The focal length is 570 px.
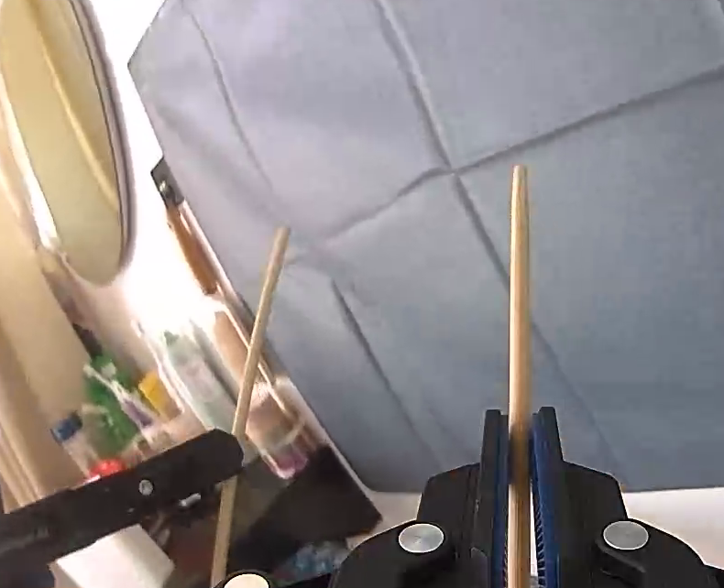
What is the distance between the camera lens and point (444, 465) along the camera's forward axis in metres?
0.584

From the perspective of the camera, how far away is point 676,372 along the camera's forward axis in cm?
34.4

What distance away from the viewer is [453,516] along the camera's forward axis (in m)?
0.089

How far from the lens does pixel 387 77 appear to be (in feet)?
1.276

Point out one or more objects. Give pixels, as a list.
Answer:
- held chopstick (521, 503)

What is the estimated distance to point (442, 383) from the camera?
0.513 metres

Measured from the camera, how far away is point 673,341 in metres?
0.334

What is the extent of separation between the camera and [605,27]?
10.66 inches

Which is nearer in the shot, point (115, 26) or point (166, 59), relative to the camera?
point (166, 59)

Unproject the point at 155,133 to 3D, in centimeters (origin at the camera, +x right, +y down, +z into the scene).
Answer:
(-26.5, -19.2, 65.1)

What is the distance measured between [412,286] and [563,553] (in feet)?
1.313

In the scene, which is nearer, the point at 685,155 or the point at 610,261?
the point at 685,155

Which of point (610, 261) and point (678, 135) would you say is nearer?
point (678, 135)

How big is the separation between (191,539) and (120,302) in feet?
1.565

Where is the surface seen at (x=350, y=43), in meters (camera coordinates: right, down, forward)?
(-0.016, -0.187, 0.397)

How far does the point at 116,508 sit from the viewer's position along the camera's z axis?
172 mm

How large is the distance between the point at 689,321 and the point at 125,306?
0.929 meters
